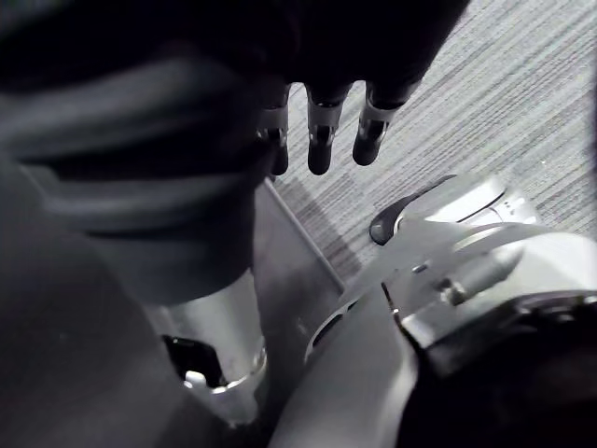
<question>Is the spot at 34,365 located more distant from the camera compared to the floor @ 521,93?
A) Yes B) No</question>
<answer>B) No</answer>
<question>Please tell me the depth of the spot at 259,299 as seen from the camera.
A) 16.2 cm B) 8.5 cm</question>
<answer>A) 16.2 cm</answer>
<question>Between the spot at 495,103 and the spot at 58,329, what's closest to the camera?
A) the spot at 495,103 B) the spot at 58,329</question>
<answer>B) the spot at 58,329</answer>
